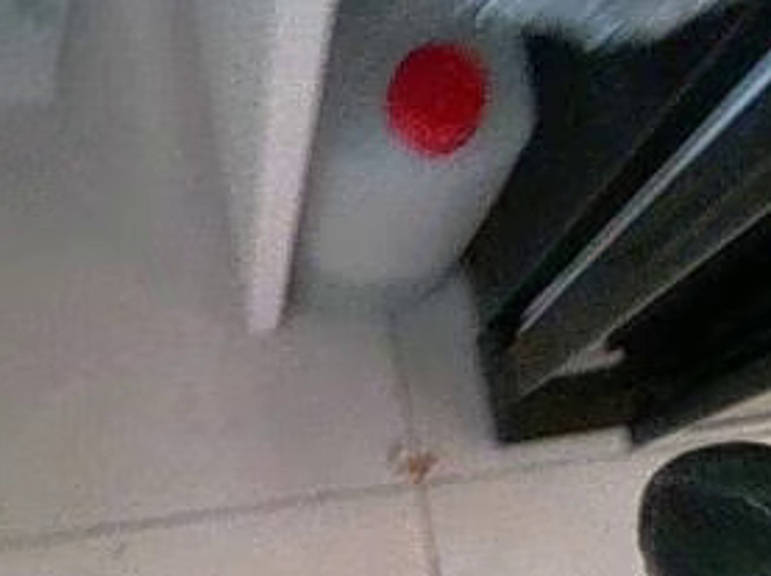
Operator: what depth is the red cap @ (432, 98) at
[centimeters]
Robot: 47.1 cm.
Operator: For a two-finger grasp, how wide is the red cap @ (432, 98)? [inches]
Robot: 1.6 in.
